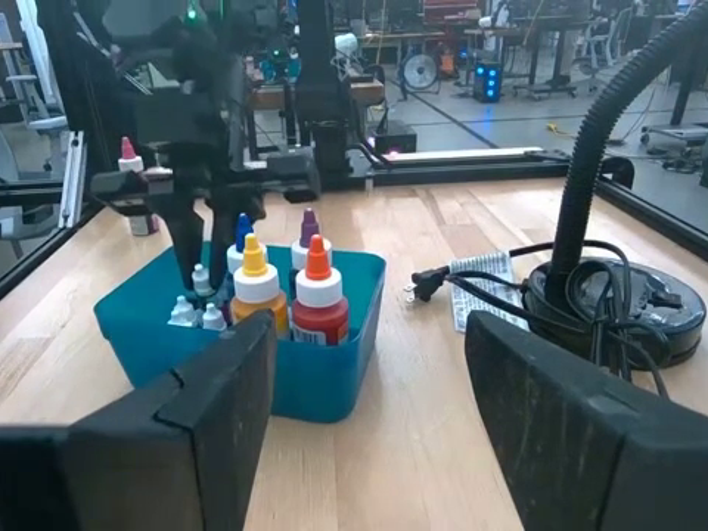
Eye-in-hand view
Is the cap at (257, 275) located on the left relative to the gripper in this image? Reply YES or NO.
YES.
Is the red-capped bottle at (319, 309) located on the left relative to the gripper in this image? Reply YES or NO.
YES.
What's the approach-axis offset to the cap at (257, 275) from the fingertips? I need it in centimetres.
16.9 centimetres.
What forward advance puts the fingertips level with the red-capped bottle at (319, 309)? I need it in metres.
0.150 metres.
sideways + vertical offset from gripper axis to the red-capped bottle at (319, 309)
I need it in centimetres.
1.6 centimetres left; 6.2 centimetres down.
